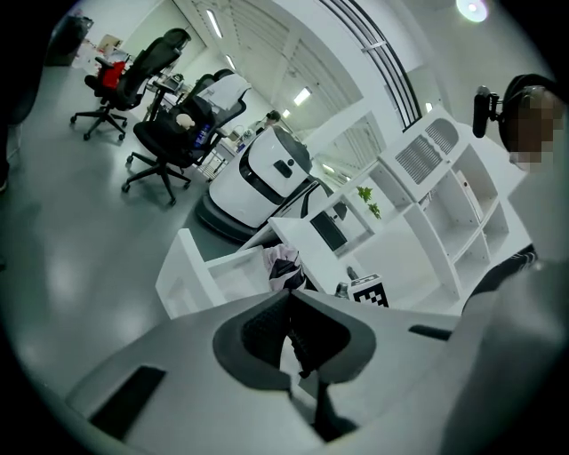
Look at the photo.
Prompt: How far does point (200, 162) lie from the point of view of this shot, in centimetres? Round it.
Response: 91 centimetres

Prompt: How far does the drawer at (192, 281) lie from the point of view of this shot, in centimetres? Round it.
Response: 14 centimetres

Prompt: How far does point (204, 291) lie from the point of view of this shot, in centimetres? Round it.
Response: 13 centimetres

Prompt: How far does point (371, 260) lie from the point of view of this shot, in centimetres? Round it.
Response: 110 centimetres

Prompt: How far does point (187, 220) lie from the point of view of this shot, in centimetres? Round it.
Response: 92 centimetres

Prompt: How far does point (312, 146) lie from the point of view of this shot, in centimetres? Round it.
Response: 162 centimetres

